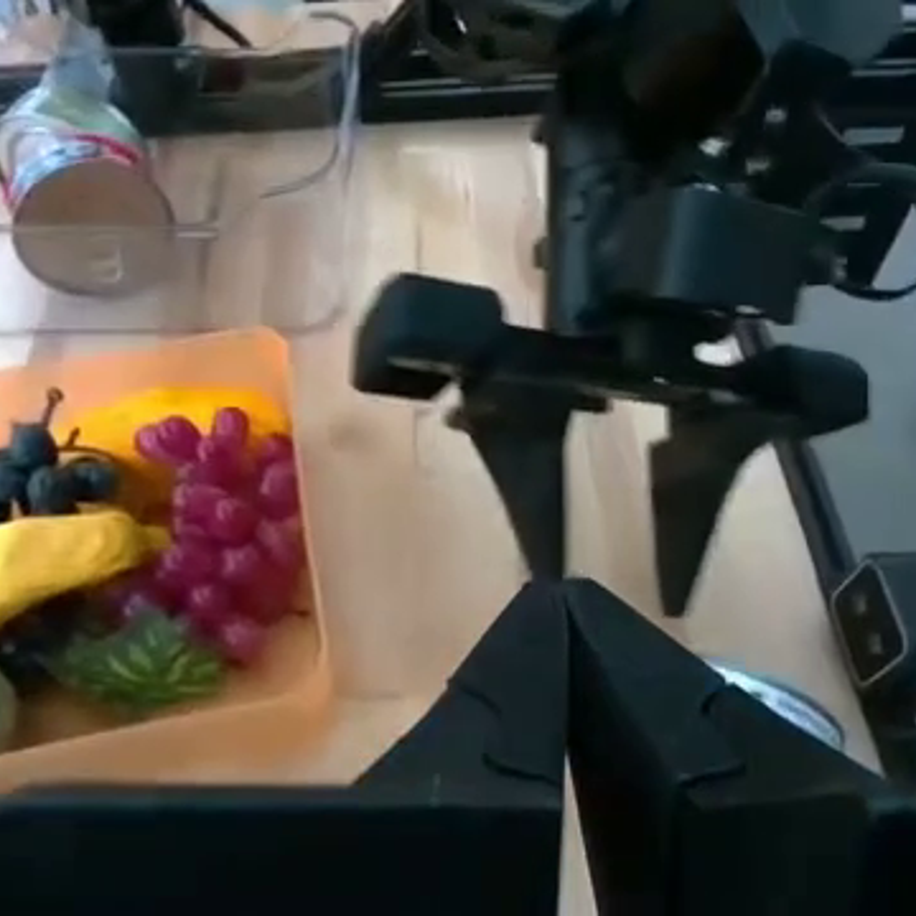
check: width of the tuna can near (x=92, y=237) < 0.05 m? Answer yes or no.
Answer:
no
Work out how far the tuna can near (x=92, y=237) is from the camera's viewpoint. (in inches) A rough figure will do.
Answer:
18
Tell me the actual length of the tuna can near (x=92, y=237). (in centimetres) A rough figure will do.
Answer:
12
